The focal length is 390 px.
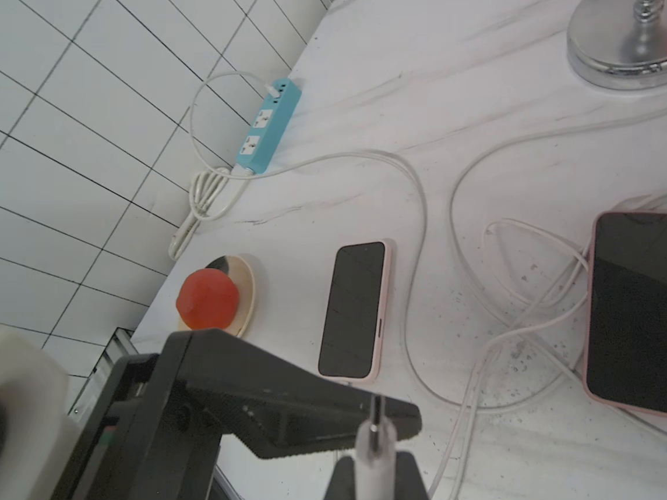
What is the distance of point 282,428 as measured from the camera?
0.458ft

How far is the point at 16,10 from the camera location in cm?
52.7

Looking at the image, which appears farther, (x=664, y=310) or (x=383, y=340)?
(x=383, y=340)

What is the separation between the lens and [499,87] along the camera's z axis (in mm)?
455

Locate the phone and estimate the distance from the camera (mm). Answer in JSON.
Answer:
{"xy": [643, 312], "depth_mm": 275}

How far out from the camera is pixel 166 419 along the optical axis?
114 mm

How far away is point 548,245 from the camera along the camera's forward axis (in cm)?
34.9

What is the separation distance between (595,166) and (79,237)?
698 mm

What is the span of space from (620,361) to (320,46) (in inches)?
26.06

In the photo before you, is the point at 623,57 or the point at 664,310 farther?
the point at 623,57

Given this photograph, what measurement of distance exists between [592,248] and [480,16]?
0.367 meters

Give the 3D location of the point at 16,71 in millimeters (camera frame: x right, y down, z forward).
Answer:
(-397, -211, 543)

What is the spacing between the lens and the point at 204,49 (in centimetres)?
67.8

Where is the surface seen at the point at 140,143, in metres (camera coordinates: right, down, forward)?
(-0.299, -0.157, 0.656)

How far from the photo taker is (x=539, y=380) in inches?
12.31

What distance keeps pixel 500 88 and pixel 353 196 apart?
0.716ft

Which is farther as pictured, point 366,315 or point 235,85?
point 235,85

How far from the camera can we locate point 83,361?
0.698 m
